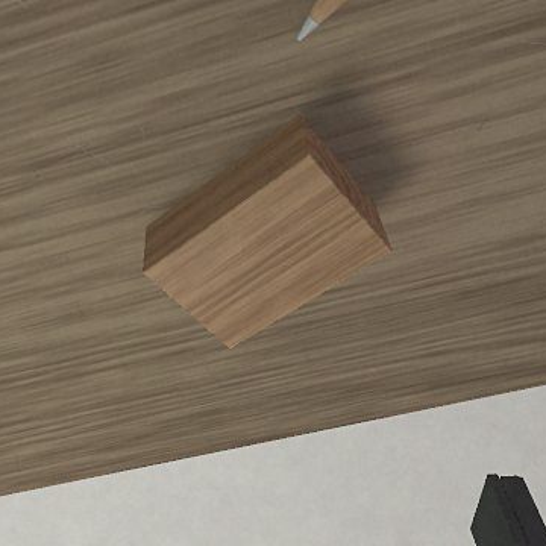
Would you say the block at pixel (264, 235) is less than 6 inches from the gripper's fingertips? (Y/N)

Y.

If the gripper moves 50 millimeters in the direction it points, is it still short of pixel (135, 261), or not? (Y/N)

Y.

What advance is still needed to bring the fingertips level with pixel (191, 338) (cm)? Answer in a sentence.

The forward distance from the fingertips along the gripper's axis to pixel (191, 338) is 10.4 centimeters.

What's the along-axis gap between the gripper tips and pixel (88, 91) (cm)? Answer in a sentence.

The gripper's remaining advance to be level with pixel (88, 91) is 9.8 centimeters.

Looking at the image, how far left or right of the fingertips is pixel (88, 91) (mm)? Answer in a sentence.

Compared with the fingertips, pixel (88, 91) sits off to the side by 29 millimeters left.

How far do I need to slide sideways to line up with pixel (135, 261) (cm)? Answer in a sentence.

Measured left/right from the fingertips, pixel (135, 261) sits 2.0 centimeters left.

